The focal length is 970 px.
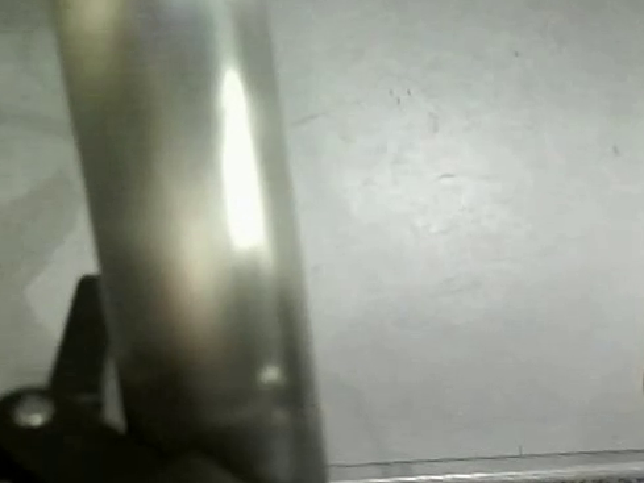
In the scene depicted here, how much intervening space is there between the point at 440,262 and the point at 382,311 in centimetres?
7.0

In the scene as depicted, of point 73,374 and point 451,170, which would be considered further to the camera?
point 451,170

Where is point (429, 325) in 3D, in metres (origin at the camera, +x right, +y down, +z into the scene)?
(0.098, 0.078, 0.917)

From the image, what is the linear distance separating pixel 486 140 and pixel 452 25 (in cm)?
10.6

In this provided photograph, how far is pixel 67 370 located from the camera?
12.6cm

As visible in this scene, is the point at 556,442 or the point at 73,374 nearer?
the point at 73,374

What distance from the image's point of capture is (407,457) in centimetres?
94.6

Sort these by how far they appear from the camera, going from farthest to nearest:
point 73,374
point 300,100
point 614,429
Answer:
point 614,429, point 300,100, point 73,374

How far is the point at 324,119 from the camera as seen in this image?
2.853ft

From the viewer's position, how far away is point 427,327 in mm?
917

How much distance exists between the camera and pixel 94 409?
119 mm

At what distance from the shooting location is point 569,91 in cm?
87.3

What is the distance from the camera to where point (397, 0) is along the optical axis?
0.849 meters

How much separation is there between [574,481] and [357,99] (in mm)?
419

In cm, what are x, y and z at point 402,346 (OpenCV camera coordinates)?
(7.3, 9.8, 92.1)

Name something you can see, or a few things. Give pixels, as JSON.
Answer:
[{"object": "steel handle", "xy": [177, 129]}]

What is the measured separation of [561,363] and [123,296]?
848 millimetres

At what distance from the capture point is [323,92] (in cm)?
86.5
